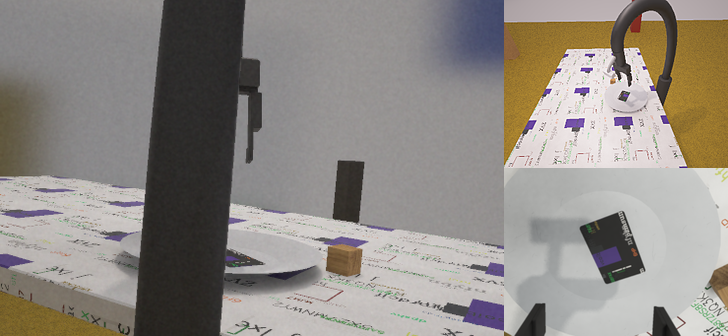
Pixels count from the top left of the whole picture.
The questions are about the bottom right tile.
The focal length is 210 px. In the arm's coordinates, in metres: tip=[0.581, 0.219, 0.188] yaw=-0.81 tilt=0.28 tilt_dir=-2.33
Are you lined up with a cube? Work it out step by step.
Cube: pixel (724, 284)
Spot straight below the gripper: (599, 236)
Offset right in the picture: about 0.145 m
Offset up in the picture: about -0.047 m
Picture right, in the arm's axes = (cos(yaw), sin(yaw)) = (cos(-0.81), sin(-0.81)) = (0.689, -0.724)
Picture up, in the arm's axes = (-sin(yaw), cos(yaw)) = (0.724, 0.689)
Move = offset right * picture right + offset up * picture up = 0.145 * (0.689, -0.724) + (-0.047) * (0.724, 0.689) = (0.066, -0.137) m
Target = tip + move = (0.581, 0.219) + (0.066, -0.137) = (0.647, 0.082) m
Length of the move = sqrt(0.066^2 + (-0.137)^2) = 0.152 m
Lined up (within 0.02 m)? 0.152 >= 0.02, so no
